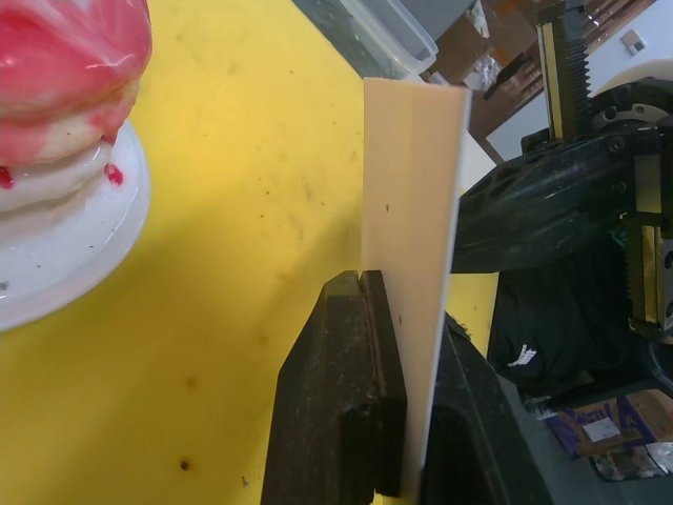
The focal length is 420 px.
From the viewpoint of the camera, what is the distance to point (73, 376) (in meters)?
0.11

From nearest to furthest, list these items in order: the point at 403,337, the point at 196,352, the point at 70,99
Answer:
the point at 403,337 → the point at 70,99 → the point at 196,352

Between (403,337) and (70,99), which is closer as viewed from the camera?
(403,337)

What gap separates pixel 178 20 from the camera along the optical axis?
0.23 meters

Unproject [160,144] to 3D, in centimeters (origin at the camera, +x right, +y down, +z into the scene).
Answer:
(-7.5, -4.6, 17.4)

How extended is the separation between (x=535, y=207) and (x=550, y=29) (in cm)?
6.7

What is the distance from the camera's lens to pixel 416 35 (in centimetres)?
46.7

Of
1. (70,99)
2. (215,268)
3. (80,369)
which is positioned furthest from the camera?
(215,268)

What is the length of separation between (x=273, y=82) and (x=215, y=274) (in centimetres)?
15.9

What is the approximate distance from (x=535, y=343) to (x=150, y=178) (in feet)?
3.01

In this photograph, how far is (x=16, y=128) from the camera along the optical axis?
0.08 meters

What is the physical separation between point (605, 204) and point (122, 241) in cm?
15.5

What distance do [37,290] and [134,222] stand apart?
0.123 ft

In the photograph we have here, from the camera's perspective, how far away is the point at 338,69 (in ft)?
1.16

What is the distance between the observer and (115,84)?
0.316 ft

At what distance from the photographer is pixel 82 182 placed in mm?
113

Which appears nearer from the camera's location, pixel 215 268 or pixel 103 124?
pixel 103 124

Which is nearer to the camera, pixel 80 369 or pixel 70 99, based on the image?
pixel 70 99

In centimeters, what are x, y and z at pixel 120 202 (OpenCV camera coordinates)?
(-7.1, -1.7, 13.4)

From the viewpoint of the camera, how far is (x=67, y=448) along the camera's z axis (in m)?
0.10

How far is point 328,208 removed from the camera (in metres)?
0.23

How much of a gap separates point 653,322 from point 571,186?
67 millimetres

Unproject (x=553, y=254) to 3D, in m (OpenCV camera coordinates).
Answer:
(0.065, 0.000, 0.124)
